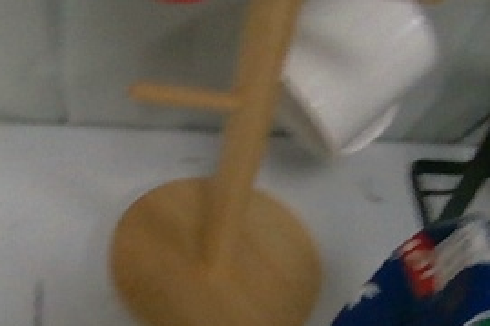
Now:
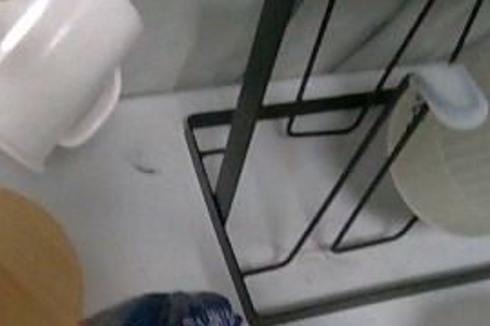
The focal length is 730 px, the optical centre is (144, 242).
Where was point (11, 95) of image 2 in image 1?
[342, 96]
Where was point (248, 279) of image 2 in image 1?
hidden
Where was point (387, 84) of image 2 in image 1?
out of view
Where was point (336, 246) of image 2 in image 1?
out of view
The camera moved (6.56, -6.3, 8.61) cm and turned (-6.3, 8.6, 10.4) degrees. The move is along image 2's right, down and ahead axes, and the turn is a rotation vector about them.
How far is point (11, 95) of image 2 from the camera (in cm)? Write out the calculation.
Match in image 1: (342, 96)
Lens distortion: small
With the camera's turn undone = (342, 96) rotated by (6.3, -8.6, -10.4) degrees = (196, -8)
Disparity in x = 196 - 11 = 185 px
Pixels from centre = 196 - 144 = 52 px
Depth = (focal length · move right - pixels from centre · move ahead) / disparity = (730 · 6.56 - 52 · 8.61) / 185 = (4788.8 - 447.72) / 185 = 4341.08 / 185 = 23.5 cm
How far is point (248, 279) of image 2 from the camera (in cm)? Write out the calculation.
Match in image 1: hidden, so can't triangulate
Depth ≈ 36.9 cm
